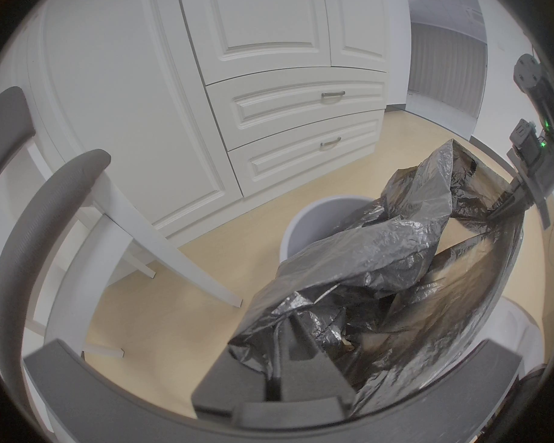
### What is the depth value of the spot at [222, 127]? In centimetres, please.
35.3 centimetres

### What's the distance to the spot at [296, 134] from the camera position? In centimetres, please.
47.5 centimetres

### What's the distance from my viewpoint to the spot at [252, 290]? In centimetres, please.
42.1 centimetres

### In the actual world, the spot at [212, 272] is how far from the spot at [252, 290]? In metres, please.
0.151 metres

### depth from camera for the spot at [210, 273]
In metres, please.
0.467 metres

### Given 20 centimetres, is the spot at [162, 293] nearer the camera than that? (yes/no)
no

